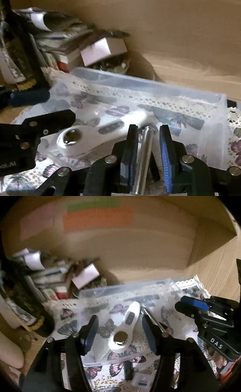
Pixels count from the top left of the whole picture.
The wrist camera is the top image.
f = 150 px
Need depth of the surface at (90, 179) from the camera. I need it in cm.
6.6 cm.
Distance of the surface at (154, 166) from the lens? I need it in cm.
18.1 cm.
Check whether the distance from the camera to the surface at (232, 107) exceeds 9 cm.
Yes.
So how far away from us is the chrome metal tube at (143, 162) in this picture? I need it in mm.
111 mm.
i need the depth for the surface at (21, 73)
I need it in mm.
278 mm.
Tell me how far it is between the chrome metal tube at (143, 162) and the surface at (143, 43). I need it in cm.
25.9 cm.
